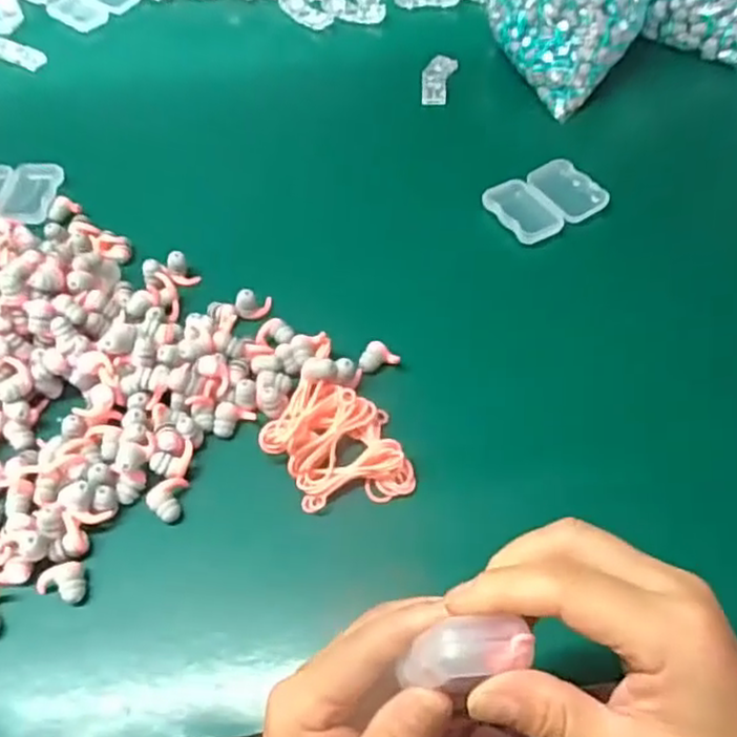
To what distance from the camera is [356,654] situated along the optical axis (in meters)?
0.27

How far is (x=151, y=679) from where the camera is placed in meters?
0.34

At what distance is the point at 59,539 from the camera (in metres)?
0.37

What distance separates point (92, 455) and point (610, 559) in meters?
0.28

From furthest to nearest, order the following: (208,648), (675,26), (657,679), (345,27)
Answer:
(345,27) → (675,26) → (208,648) → (657,679)

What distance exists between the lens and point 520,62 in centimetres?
58.2

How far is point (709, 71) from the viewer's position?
24.04 inches

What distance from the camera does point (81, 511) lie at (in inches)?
14.85

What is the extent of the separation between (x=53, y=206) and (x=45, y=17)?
27.2 cm

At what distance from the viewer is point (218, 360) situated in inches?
16.40

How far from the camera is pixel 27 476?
0.39 meters

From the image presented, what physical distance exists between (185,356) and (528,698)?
0.27m

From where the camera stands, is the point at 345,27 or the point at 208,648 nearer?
the point at 208,648

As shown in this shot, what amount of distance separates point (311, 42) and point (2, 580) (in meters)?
0.53

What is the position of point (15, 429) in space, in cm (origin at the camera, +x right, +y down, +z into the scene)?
(-20.0, 3.5, 41.1)

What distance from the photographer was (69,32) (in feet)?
2.18

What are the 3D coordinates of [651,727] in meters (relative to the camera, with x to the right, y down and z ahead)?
(0.087, 0.111, 0.224)

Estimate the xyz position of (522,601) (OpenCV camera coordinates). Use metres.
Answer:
(0.050, 0.076, 0.237)

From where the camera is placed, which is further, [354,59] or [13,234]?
[354,59]

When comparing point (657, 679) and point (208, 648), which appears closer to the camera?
point (657, 679)

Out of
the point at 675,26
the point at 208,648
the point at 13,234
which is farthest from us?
the point at 675,26

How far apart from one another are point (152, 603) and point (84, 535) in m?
0.05

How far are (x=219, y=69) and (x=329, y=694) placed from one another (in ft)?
1.92
